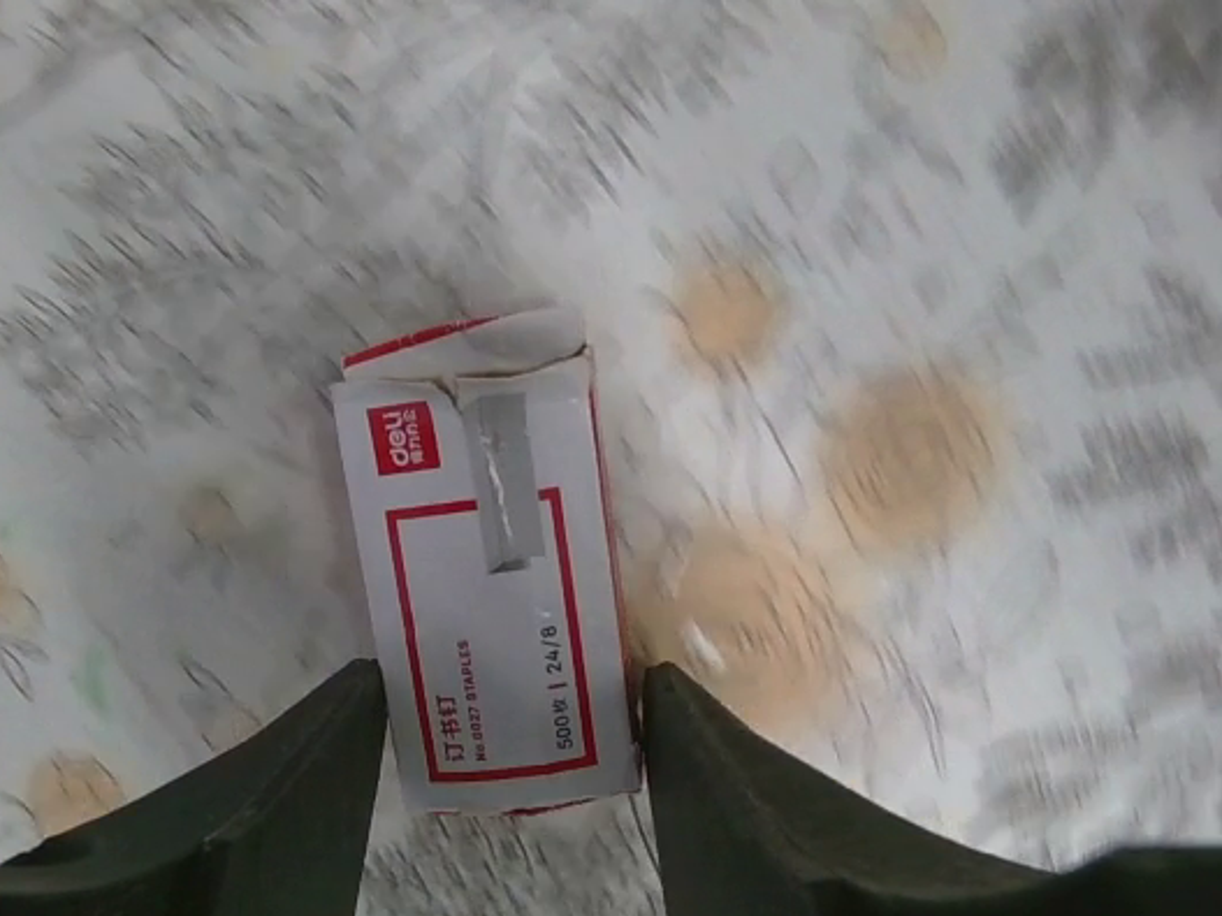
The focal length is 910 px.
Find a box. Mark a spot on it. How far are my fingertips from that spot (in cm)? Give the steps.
Where the fingertips would meet: at (509, 681), depth ≈ 14.9 cm
Box: at (467, 427), depth ≈ 13.1 cm
Ahead = object depth - fingertip depth = 13.1 - 14.9 = -1.8 cm
Right of the fingertips ≈ -0.6 cm
Down from the fingertips ≈ -3.9 cm
Straight-line distance = √(ahead² + right² + down²) = √((-1.8)² + (-0.6)² + (-3.9)²) = 4.3 cm
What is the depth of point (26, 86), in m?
0.138
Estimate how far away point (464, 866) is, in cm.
15.9
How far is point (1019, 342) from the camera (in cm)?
14.2
